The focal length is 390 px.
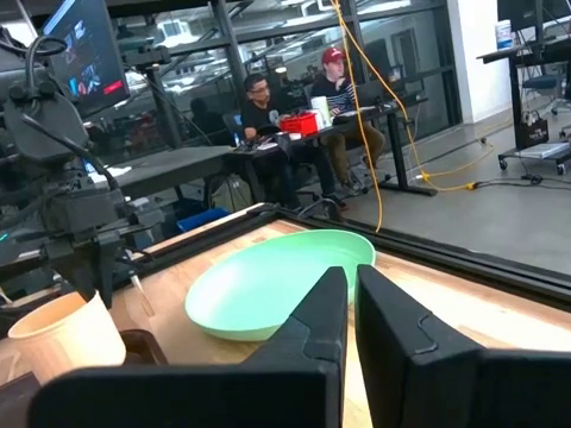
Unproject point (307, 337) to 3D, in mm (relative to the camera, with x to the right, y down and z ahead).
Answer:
(4, 21, 65)

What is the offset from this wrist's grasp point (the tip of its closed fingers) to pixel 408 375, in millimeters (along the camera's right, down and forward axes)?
(1, 7, -51)

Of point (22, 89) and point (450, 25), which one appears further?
point (450, 25)

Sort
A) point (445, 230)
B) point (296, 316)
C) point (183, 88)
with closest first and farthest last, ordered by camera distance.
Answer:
point (296, 316) → point (445, 230) → point (183, 88)

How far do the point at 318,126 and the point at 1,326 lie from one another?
2.284 meters

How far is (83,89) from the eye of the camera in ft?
3.791

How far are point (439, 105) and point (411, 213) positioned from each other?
2.465 m

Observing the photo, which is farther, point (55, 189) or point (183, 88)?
point (183, 88)

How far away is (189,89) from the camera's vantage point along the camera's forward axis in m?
3.723

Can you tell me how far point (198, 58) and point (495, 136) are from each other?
3.269 m

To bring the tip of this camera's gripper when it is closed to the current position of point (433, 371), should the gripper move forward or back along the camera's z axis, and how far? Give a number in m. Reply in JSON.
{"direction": "back", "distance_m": 0.058}

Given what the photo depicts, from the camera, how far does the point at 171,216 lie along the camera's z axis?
11.723 feet

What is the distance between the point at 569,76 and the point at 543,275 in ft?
10.094

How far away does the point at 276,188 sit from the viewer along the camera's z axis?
9.530ft

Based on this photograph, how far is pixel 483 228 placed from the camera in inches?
92.42

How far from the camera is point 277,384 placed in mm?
35

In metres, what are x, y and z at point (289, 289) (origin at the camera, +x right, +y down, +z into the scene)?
(0.007, 0.105, 0.538)

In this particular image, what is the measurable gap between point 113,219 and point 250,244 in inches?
14.22

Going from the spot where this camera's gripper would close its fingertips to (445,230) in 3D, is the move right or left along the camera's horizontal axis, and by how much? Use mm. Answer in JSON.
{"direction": "right", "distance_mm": 1039}

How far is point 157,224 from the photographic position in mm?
487

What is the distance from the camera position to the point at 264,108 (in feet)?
9.226

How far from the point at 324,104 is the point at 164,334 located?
2.468m

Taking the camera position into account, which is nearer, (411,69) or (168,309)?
(168,309)

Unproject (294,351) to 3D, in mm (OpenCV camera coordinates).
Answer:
(1, 21, 60)

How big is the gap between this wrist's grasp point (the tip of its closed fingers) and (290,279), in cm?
46.2

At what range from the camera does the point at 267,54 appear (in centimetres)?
400.9

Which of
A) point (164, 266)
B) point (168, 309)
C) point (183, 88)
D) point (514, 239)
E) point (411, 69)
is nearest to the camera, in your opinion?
point (168, 309)
